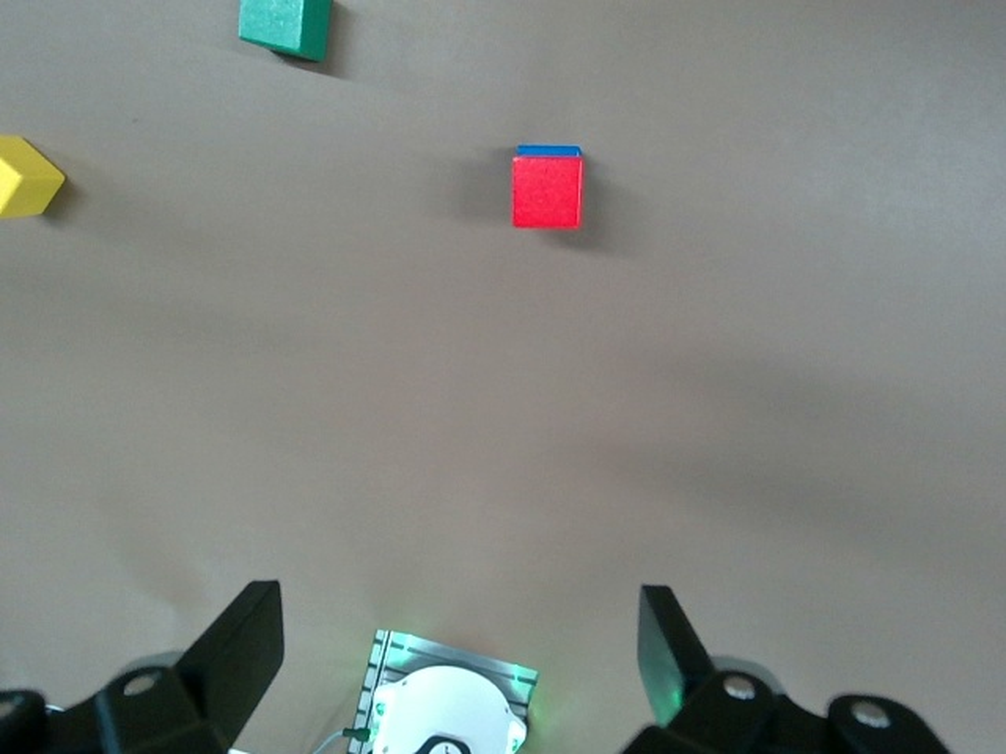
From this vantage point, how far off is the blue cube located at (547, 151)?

47.3 cm

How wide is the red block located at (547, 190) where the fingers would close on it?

4.9 cm

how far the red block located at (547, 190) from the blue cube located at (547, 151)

4.9 cm

